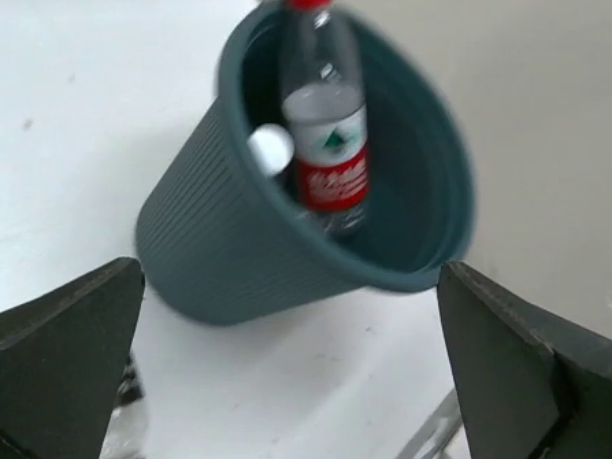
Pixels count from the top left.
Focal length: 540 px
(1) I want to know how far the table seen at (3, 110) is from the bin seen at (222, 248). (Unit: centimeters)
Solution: 26.5cm
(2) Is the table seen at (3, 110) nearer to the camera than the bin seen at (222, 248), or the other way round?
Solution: the bin
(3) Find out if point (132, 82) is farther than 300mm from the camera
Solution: yes
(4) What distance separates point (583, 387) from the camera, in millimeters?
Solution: 71mm
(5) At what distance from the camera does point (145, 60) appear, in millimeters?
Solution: 595mm
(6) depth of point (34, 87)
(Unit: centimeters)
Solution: 50.4cm
